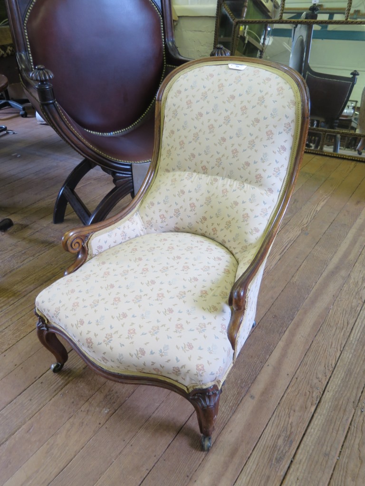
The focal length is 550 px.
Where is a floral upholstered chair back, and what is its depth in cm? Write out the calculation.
Pixel: (220, 160)
Edge pixels: (237, 351), (256, 65)
Apparent size = √((256 − 237)² + (351 − 65)²) = 287 px
Physical size ≈ 77.6 cm
Distance = focal length × physical size ÷ apparent size = 550 × 77.6 ÷ 287 = 148.7 cm
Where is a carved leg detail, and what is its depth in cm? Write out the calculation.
Pixel: (206, 412)
Edge pixels: (206, 450), (207, 388)
Apparent size = √((207 − 206)² + (450 − 388)²) = 62 px
Physical size ≈ 14.3 cm
Distance = focal length × physical size ÷ apparent size = 550 × 14.3 ÷ 62 = 126.9 cm
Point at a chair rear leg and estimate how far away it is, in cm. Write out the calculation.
Pixel: (72, 195)
Edge pixels: (62, 222), (84, 158)
Apparent size = √((84 − 62)² + (222 − 158)²) = 68 px
Physical size ≈ 26.4 cm
Distance = focal length × physical size ÷ apparent size = 550 × 26.4 ÷ 68 = 213.5 cm
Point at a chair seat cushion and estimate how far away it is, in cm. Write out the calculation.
Pixel: (151, 308)
Edge pixels: (36, 301), (230, 313)
Apparent size = √((230 − 36)² + (313 − 301)²) = 194 px
Physical size ≈ 47.0 cm
Distance = focal length × physical size ÷ apparent size = 550 × 47.0 ÷ 194 = 133.2 cm
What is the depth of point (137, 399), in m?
1.49
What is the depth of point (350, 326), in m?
1.71
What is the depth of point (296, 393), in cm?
150.0
